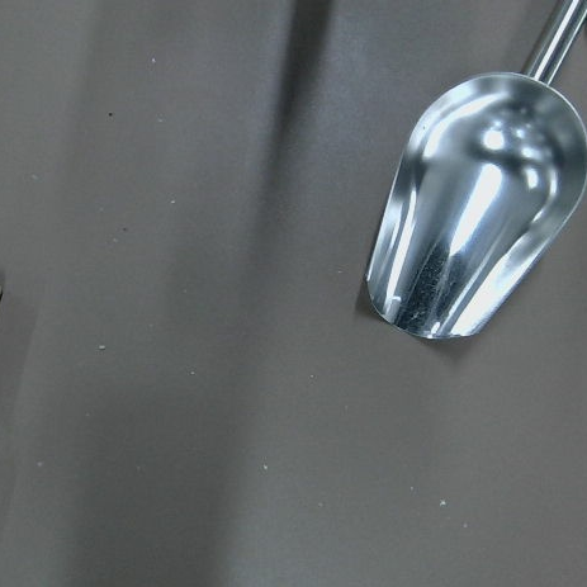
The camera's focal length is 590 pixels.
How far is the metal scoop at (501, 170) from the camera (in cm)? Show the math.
Physical size: about 9.7 cm
Endpoints: (425, 110), (567, 221)
Size in the image = sqrt((567 - 425)^2 + (221 - 110)^2) = 180 px
Depth = focal length * physical size / size in the image = 590 * 9.7 / 180 = 31.8 cm
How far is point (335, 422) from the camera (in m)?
0.341
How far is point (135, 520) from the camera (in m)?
0.335
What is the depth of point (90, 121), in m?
0.362
